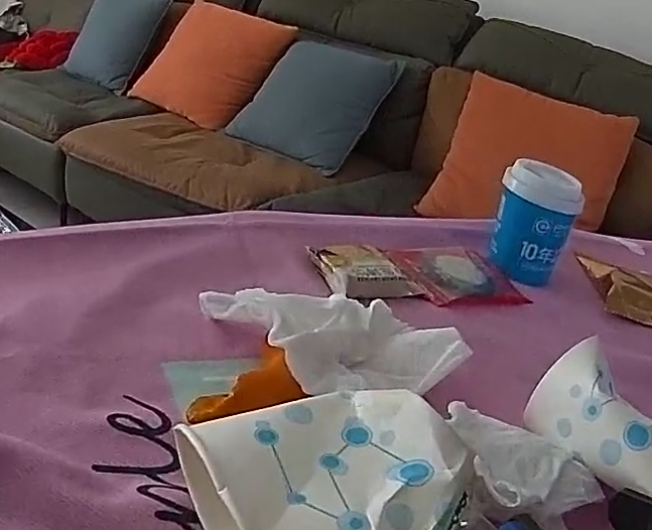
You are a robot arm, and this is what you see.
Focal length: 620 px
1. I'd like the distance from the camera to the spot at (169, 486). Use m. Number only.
0.194
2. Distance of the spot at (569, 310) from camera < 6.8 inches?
Nope.
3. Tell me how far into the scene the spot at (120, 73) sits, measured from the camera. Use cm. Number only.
195.3
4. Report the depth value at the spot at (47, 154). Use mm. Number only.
1645
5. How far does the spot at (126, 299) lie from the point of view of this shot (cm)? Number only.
28.7
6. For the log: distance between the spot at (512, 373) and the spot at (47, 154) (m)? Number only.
1.651
